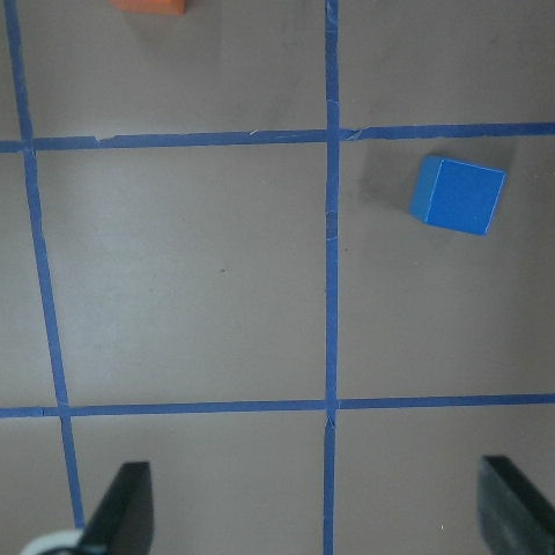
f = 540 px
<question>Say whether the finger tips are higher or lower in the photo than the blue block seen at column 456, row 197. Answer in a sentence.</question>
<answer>In the photo, the finger tips appear lower than the blue block seen at column 456, row 197.</answer>
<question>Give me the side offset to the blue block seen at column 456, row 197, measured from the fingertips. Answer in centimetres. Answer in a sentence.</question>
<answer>That's 12.2 cm right.</answer>
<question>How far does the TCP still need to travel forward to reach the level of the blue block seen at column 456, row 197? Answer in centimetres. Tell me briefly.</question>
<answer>Something like 24.5 cm.</answer>
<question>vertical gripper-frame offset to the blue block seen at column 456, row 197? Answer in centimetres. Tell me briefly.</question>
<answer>About 9.0 cm up.</answer>
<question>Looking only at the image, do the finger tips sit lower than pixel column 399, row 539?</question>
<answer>No.</answer>
